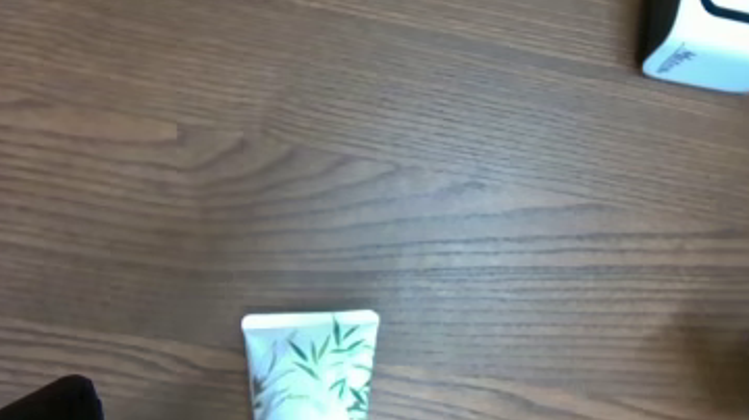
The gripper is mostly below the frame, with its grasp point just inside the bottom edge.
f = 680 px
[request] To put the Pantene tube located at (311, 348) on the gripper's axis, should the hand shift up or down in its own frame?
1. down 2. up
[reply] 1.
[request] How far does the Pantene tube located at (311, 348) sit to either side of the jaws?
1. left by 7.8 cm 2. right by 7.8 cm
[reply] 1.
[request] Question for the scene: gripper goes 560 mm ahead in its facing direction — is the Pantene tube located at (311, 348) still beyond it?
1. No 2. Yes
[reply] 1.
